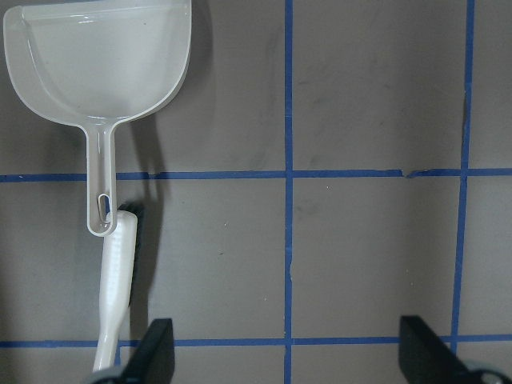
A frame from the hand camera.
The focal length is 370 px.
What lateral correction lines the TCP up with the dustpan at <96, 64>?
Something like 22.3 centimeters to the left.
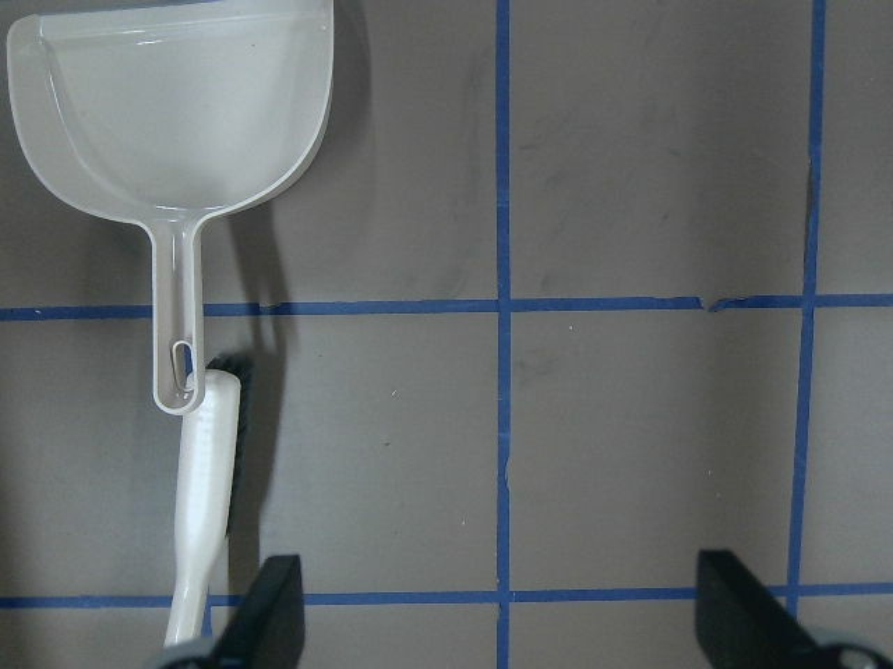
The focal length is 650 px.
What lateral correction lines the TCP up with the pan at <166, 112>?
Something like 22.5 centimeters to the left.
